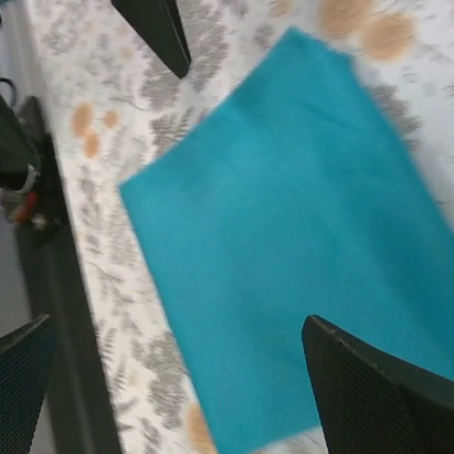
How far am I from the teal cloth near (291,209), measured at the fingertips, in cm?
16.8 centimetres
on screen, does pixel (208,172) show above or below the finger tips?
above
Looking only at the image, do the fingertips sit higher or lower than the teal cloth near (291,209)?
lower
